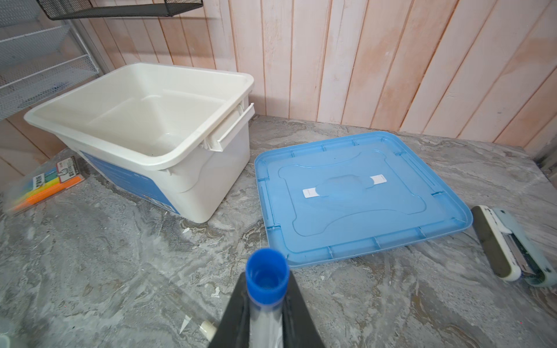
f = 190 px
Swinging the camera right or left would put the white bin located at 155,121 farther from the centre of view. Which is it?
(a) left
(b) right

(b) right

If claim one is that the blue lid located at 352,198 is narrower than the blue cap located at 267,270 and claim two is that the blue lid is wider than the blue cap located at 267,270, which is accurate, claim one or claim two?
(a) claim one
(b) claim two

(b) claim two

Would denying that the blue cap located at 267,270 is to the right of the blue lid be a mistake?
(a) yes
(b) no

(b) no

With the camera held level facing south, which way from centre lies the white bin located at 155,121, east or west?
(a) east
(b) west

(a) east

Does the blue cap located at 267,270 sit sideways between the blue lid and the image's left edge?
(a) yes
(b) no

(a) yes

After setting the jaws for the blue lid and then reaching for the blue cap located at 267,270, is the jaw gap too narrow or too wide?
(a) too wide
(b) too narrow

(a) too wide

